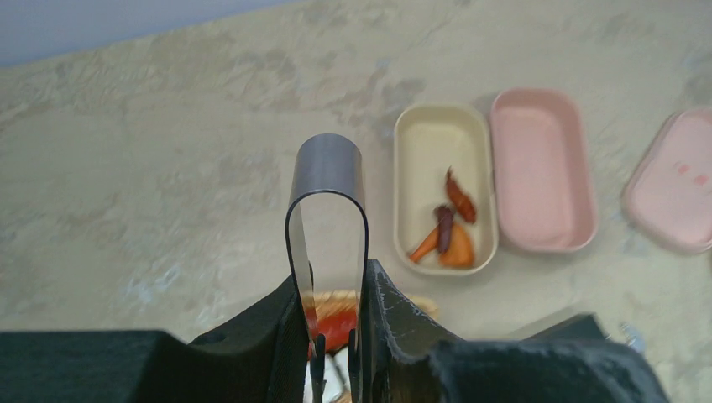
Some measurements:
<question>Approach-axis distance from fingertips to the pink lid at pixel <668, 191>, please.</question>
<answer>Approximately 8.0 in.</answer>
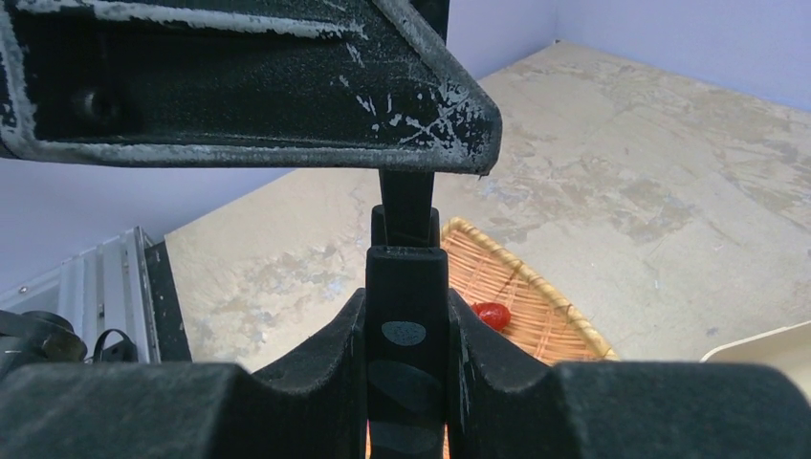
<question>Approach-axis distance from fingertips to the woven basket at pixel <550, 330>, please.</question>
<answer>Approximately 3.2 in.</answer>
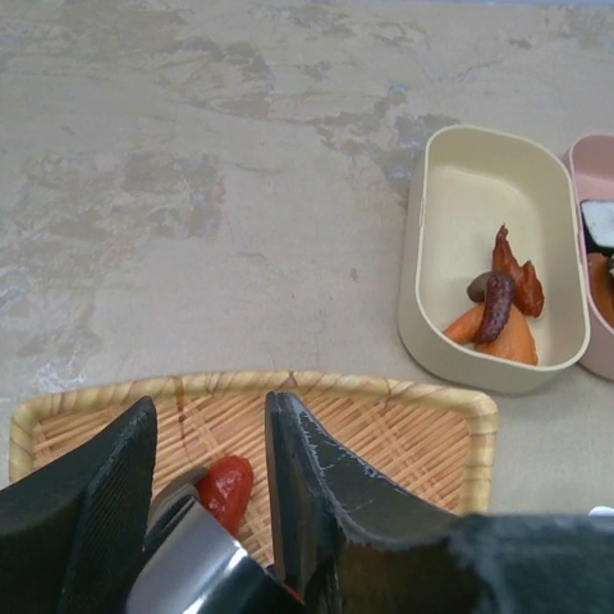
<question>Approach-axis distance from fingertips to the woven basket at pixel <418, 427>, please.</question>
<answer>Approximately 2.1 in.</answer>
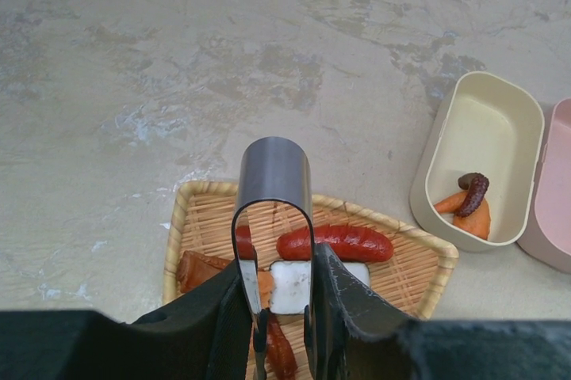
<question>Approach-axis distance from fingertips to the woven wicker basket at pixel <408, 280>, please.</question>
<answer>Approximately 1.9 in.</answer>
